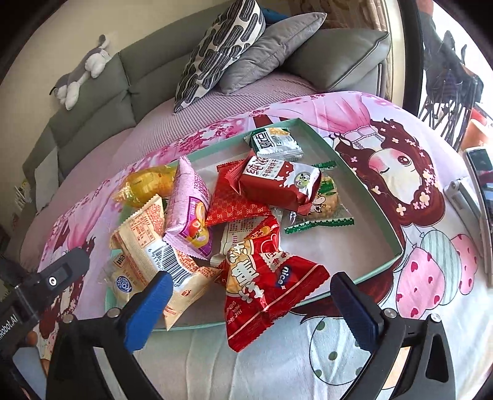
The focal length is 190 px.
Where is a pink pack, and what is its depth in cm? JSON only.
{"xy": [185, 232], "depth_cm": 14.4}
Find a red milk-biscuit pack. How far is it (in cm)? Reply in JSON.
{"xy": [266, 284], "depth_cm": 10.0}
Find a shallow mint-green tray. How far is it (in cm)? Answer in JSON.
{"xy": [363, 249], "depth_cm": 14.2}
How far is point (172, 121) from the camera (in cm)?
45.3
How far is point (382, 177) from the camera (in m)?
0.181
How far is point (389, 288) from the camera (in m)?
0.118
